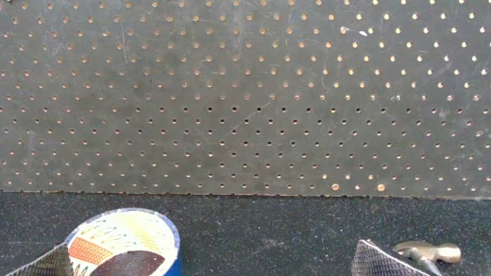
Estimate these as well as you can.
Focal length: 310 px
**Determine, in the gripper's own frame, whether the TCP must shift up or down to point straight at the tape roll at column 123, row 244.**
down

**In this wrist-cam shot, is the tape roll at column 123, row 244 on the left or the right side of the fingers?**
left

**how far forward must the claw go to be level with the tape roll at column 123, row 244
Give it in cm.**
13.7

